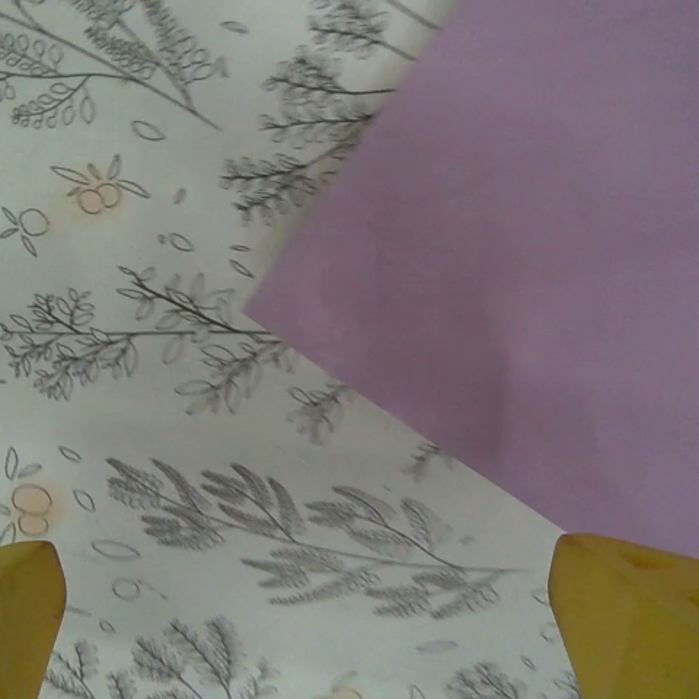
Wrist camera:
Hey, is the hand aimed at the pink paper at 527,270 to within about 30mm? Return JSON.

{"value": false}

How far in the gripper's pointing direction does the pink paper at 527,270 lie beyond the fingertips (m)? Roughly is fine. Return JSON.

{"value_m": 0.06}

